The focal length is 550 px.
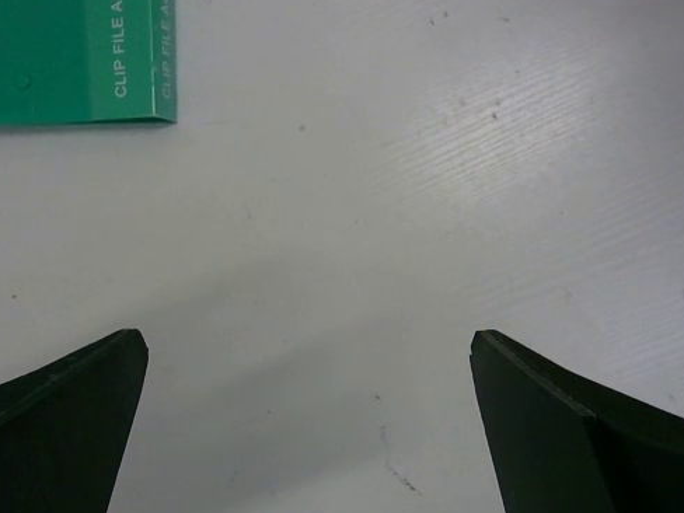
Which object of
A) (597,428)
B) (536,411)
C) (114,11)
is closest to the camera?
(597,428)

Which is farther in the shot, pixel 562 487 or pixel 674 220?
pixel 674 220

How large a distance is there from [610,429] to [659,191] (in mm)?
249

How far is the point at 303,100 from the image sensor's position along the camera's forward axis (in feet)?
0.96

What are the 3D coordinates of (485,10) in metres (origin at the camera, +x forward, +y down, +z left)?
(0.286, -0.125, -0.073)

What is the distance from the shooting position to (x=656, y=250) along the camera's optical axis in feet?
0.95

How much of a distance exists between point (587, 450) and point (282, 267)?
228mm

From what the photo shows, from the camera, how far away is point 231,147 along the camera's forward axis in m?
0.30

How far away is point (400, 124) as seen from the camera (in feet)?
0.95

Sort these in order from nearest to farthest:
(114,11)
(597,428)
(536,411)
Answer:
1. (597,428)
2. (536,411)
3. (114,11)

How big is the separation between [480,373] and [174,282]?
20.6 centimetres

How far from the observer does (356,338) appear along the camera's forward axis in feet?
0.98

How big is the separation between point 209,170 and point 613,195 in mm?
213

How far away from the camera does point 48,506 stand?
97mm

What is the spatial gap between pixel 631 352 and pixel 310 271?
6.96 inches

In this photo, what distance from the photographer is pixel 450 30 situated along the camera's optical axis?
0.29 metres

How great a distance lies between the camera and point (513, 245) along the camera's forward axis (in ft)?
0.96

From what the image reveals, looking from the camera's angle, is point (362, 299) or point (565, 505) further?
point (362, 299)

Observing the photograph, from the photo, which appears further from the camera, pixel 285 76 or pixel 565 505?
pixel 285 76

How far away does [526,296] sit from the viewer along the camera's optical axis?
29.3 cm

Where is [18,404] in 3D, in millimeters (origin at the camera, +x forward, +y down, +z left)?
(91, 25, 55)

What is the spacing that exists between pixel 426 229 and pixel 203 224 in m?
0.12

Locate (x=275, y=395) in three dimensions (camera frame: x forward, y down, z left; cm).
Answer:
(30.2, 7.8, 3.7)
